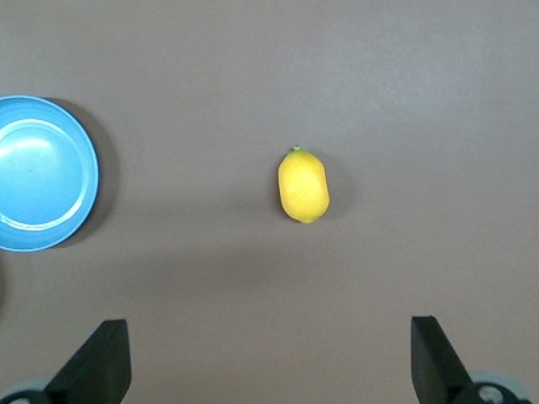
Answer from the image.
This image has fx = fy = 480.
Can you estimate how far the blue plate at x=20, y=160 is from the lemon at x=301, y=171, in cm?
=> Approx. 37.4 cm
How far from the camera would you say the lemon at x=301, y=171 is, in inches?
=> Approx. 22.1 in
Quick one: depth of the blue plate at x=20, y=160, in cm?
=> Approx. 62.3 cm
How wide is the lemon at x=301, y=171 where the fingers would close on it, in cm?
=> Approx. 5.8 cm
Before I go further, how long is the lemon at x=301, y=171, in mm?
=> Approx. 92 mm
